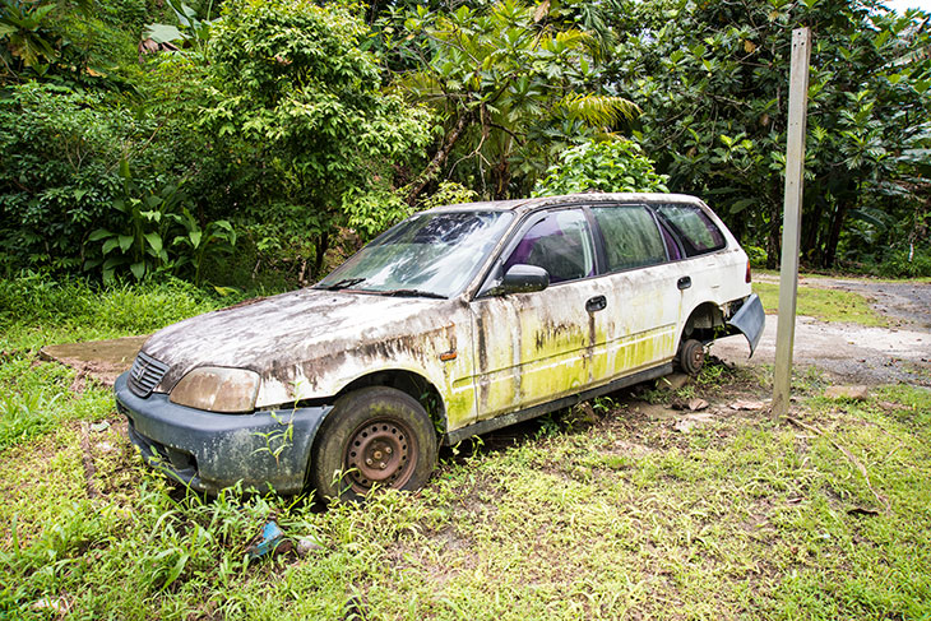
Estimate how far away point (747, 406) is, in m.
4.570
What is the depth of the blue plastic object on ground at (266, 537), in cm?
258.0
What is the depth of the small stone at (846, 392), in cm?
463.3
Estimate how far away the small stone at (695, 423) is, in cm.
425.2
